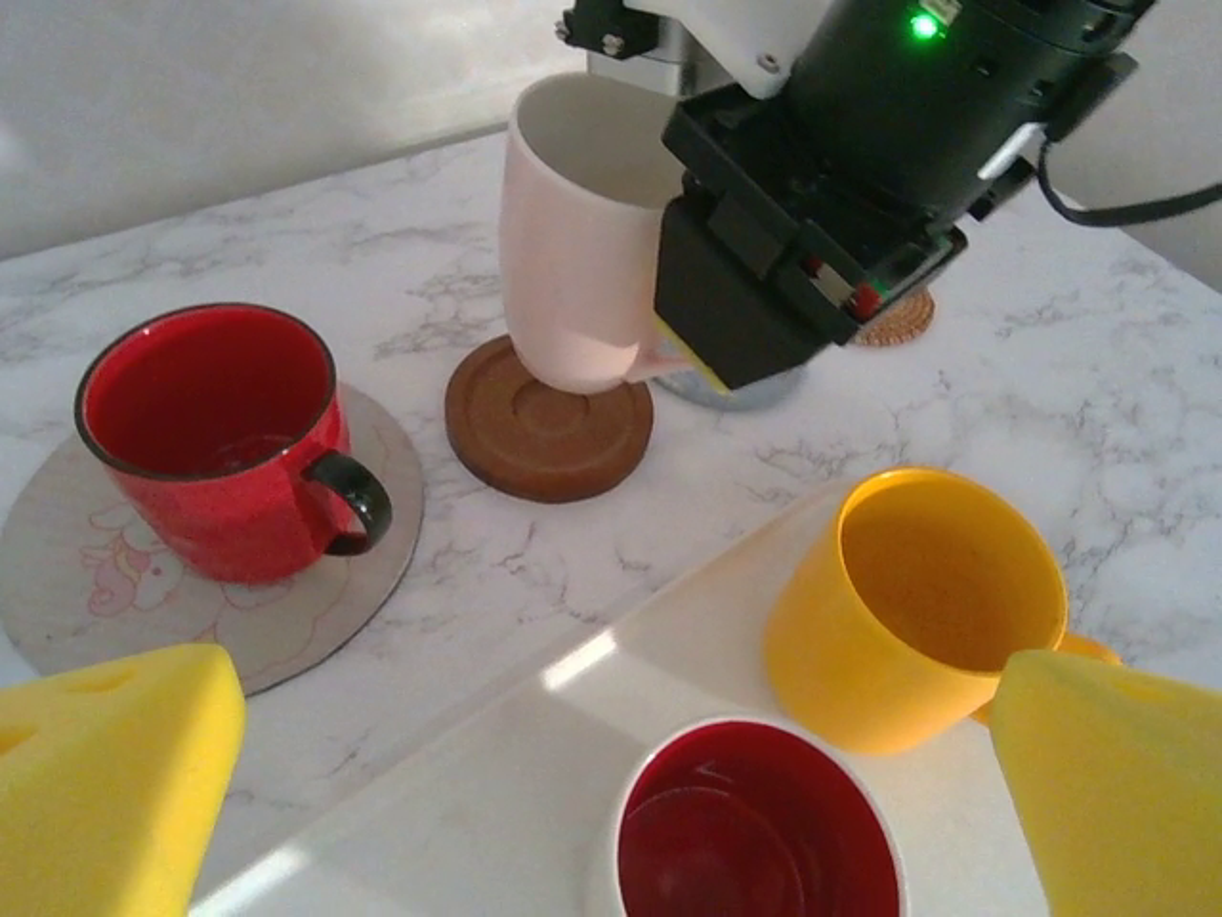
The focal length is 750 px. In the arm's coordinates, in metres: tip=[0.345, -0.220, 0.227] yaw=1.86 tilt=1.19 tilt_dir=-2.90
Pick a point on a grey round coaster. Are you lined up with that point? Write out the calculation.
Grey round coaster: pixel (96, 591)
Going straight down, the gripper lands at: (539, 915)
Offset right in the image ≈ -0.194 m
Offset up in the image ≈ 0.110 m
Image right, in the arm's axes = (cos(yaw), sin(yaw)) = (cos(1.86), sin(1.86)) = (-0.285, 0.958)
Image up, in the arm's axes = (-sin(yaw), cos(yaw)) = (-0.958, -0.285)
Move = offset right × image right + offset up × image up = -0.194 × (-0.285, 0.958) + 0.110 × (-0.958, -0.285) = (-0.050, -0.217) m
New position = tip + move = (0.345, -0.220) + (-0.050, -0.217) = (0.295, -0.437) m
Distance to move = √((-0.050)² + (-0.217)²) = 0.223 m
Lined up (within 0.02 m)? 0.223 ≥ 0.02, so no
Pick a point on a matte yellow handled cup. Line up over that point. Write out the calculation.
Matte yellow handled cup: pixel (902, 616)
Going straight down, the gripper lands at: (539, 915)
Offset right in the image ≈ 0.152 m
Offset up in the image ≈ 0.118 m
Image right, in the arm's axes = (cos(yaw), sin(yaw)) = (cos(1.86), sin(1.86)) = (-0.285, 0.958)
Image up, in the arm's axes = (-sin(yaw), cos(yaw)) = (-0.958, -0.285)
Move = offset right × image right + offset up × image up = 0.152 × (-0.285, 0.958) + 0.118 × (-0.958, -0.285) = (-0.156, 0.112) m
New position = tip + move = (0.345, -0.220) + (-0.156, 0.112) = (0.189, -0.108) m
Distance to move = √((-0.156)² + 0.112²) = 0.192 m
Lined up before moving (within 0.02 m)? 0.192 ≥ 0.02, so no
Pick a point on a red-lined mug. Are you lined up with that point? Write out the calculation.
Red-lined mug: pixel (210, 415)
Going straight down, the gripper lands at: (539, 915)
Offset right in the image ≈ -0.160 m
Offset up in the image ≈ 0.180 m
Image right, in the arm's axes = (cos(yaw), sin(yaw)) = (cos(1.86), sin(1.86)) = (-0.285, 0.958)
Image up, in the arm's axes = (-sin(yaw), cos(yaw)) = (-0.958, -0.285)
Move = offset right × image right + offset up × image up = -0.160 × (-0.285, 0.958) + 0.180 × (-0.958, -0.285) = (-0.127, -0.205) m
New position = tip + move = (0.345, -0.220) + (-0.127, -0.205) = (0.218, -0.425) m
Distance to move = √((-0.127)² + (-0.205)²) = 0.241 m
Lined up (within 0.02 m)? 0.241 ≥ 0.02, so no
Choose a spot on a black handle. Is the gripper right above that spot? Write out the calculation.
Black handle: pixel (333, 469)
Going straight down, the gripper lands at: (539, 915)
Offset right in the image ≈ -0.087 m
Offset up in the image ≈ 0.125 m
Image right, in the arm's axes = (cos(yaw), sin(yaw)) = (cos(1.86), sin(1.86)) = (-0.285, 0.958)
Image up, in the arm's axes = (-sin(yaw), cos(yaw)) = (-0.958, -0.285)
Move = offset right × image right + offset up × image up = -0.087 × (-0.285, 0.958) + 0.125 × (-0.958, -0.285) = (-0.095, -0.119) m
New position = tip + move = (0.345, -0.220) + (-0.095, -0.119) = (0.250, -0.339) m
Distance to move = √((-0.095)² + (-0.119)²) = 0.152 m
Lined up (within 0.02 m)? 0.152 ≥ 0.02, so no
